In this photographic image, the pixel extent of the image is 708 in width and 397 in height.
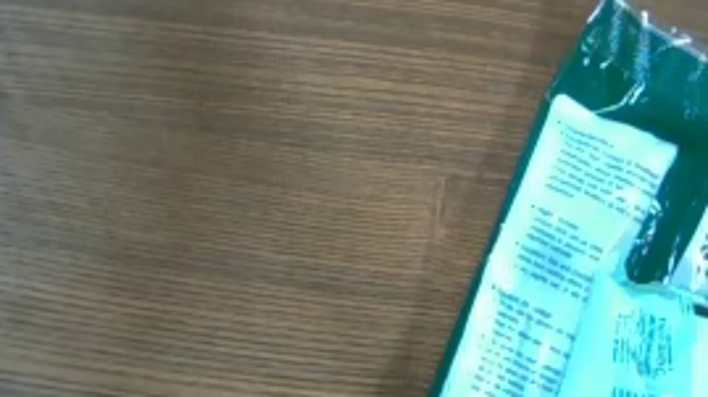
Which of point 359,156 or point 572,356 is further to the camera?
point 359,156

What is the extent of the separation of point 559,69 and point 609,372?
0.387ft

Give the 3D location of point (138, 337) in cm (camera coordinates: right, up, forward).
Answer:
(-7.7, -5.0, 30.8)

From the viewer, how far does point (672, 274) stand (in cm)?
32.2

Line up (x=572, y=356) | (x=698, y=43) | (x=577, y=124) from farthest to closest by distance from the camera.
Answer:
(x=698, y=43) → (x=577, y=124) → (x=572, y=356)

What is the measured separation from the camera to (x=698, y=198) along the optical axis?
1.063 feet

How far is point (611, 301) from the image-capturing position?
299 millimetres

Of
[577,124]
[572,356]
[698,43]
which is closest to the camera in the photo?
[572,356]

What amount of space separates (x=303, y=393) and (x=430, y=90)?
4.82 inches

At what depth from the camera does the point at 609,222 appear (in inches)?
12.50

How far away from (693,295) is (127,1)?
23.5 cm

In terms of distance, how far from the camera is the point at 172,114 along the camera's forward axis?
31.3 cm

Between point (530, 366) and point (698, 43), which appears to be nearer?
point (530, 366)

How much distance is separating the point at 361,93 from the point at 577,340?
0.119 metres

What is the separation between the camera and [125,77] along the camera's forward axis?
31.1 cm

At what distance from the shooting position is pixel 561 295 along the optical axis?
309mm

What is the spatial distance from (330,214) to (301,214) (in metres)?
0.011

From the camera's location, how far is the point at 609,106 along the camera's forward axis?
323 mm

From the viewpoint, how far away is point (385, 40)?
1.066 ft

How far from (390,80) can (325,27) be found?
32 mm

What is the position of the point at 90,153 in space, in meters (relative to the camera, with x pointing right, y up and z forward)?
(-0.095, 0.016, 0.309)

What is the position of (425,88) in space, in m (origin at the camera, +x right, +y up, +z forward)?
(0.027, 0.043, 0.326)
